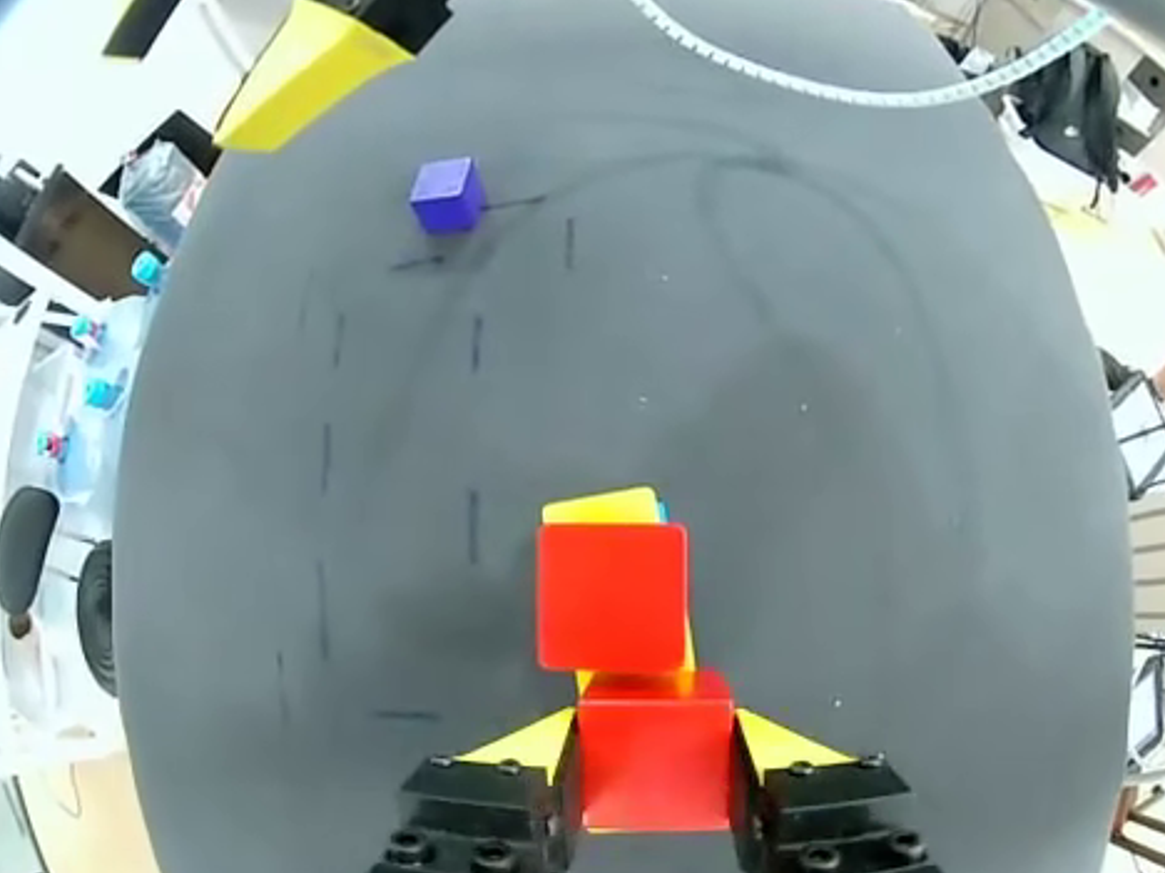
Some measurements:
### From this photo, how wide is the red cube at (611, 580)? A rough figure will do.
1 in

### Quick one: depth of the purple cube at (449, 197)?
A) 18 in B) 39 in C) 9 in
C)

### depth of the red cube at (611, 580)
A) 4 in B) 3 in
A)

